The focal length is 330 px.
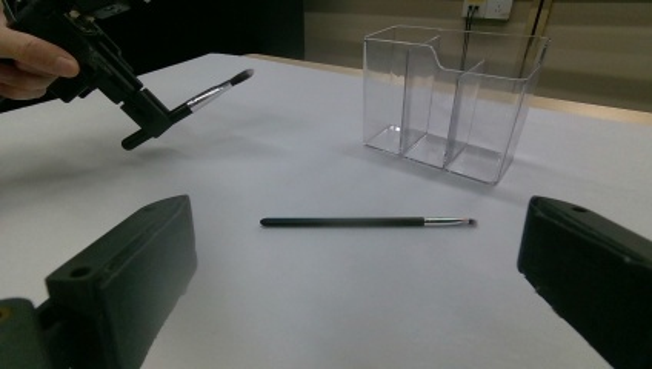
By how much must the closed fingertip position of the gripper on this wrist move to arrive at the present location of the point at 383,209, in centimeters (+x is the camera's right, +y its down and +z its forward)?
(3.5, 1.0, 13.5)

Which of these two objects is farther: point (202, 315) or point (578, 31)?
point (578, 31)

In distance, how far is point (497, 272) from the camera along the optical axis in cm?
19.4

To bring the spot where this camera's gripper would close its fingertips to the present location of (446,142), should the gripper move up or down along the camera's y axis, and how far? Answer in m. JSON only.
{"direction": "up", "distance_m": 0.042}

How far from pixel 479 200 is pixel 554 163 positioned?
0.310 feet

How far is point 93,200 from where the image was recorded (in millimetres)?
278

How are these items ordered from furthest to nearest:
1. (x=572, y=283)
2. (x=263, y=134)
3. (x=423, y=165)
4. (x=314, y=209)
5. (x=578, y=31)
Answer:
(x=578, y=31) > (x=263, y=134) > (x=423, y=165) > (x=314, y=209) > (x=572, y=283)

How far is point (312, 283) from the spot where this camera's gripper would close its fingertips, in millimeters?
99

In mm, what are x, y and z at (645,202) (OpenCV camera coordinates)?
(228, 12, 236)

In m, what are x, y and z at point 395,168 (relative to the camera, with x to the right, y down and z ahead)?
(0.062, -0.014, 0.291)

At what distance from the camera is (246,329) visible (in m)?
0.174

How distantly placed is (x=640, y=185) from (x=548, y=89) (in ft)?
4.189

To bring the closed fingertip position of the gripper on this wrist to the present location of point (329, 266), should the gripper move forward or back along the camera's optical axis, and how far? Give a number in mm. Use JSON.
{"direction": "forward", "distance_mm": 94}

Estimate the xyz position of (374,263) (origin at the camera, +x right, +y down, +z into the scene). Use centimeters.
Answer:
(3.1, 4.9, 20.6)

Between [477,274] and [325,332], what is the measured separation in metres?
0.095

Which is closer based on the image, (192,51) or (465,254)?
(465,254)

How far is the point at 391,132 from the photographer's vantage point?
29.9cm

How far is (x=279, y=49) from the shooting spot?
4.609ft

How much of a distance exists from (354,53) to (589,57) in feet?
3.115

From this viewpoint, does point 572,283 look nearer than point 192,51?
Yes

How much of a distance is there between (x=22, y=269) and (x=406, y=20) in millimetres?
1548

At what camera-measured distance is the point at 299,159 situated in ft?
1.029

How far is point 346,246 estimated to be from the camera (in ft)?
0.719

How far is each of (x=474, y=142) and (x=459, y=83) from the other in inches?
1.83

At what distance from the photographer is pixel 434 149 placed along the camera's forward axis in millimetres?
279

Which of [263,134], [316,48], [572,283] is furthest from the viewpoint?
[316,48]

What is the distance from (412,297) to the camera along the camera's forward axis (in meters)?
0.184
